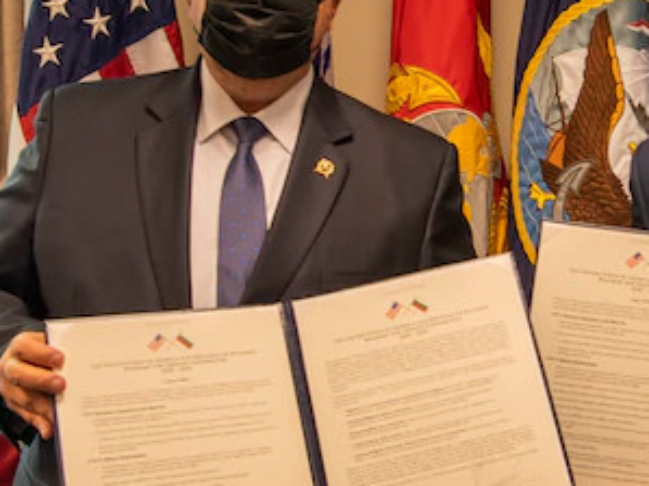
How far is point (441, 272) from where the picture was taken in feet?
5.47

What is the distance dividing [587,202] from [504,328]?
3.71 ft

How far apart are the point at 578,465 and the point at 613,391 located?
129 millimetres

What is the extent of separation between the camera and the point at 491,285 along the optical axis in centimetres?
167

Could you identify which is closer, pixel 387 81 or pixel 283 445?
pixel 283 445

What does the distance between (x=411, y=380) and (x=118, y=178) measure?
602 mm

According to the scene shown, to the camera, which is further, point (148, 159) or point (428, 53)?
point (428, 53)

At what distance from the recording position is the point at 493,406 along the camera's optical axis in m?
1.67

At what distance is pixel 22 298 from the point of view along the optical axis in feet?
6.68

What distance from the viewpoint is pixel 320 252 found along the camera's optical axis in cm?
186

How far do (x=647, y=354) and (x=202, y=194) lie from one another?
77cm

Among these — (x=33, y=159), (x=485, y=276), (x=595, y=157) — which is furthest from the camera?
(x=595, y=157)

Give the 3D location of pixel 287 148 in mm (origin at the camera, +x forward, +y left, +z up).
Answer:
(1973, 59, 159)

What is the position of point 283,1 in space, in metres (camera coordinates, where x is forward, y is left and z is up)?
(1.89, 0.07, 0.39)

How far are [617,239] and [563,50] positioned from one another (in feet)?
3.91

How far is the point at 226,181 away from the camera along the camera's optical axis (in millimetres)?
1946

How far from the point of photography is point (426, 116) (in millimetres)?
2880

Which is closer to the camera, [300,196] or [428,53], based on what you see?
[300,196]

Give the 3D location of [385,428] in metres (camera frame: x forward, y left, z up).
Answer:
(1.67, -0.09, -0.26)

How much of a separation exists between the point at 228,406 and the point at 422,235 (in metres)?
0.45

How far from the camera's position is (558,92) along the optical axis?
2796 millimetres

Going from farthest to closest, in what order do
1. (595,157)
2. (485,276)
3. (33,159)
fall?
1. (595,157)
2. (33,159)
3. (485,276)

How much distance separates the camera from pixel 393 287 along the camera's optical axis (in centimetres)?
167
